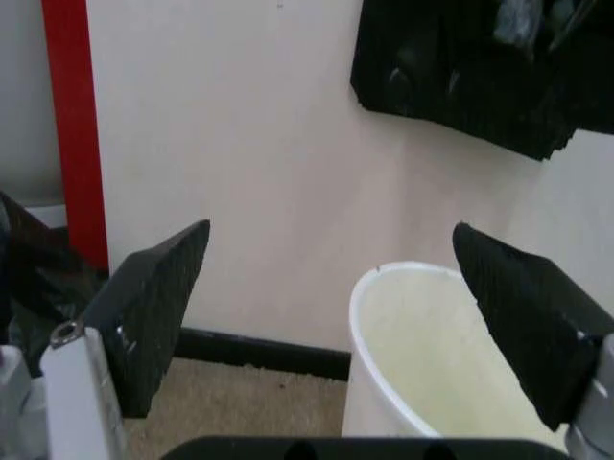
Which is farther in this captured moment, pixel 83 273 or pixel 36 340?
pixel 83 273

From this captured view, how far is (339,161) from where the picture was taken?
0.514 meters

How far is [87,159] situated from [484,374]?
75.3 cm

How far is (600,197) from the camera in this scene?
52.6cm

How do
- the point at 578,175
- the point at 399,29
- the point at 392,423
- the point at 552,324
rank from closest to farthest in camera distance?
the point at 552,324 < the point at 392,423 < the point at 399,29 < the point at 578,175

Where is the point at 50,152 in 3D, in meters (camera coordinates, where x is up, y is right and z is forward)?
(0.145, -0.591, 0.705)

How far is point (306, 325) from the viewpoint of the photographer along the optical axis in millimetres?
613

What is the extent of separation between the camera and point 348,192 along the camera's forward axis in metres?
0.530

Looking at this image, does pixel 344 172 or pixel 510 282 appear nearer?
pixel 510 282

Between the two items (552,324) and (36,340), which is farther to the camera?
(36,340)

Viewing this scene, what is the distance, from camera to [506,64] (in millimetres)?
411

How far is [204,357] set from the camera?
2.035ft

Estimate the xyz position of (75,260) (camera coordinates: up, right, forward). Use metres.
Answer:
(-0.031, -0.401, 0.532)

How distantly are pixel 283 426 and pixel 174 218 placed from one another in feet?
1.101

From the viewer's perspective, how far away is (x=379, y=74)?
0.450 m

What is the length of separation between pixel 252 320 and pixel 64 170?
0.450 meters

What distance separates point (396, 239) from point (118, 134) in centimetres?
48.9

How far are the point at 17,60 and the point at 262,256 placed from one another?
595 mm

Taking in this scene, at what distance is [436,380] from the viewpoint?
1.546 feet

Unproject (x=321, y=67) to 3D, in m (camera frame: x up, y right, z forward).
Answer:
(0.192, 0.023, 0.470)

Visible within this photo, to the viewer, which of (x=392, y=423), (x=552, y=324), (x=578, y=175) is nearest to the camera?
(x=552, y=324)

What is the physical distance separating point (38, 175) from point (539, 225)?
105.3 centimetres

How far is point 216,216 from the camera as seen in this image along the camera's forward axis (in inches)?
21.36
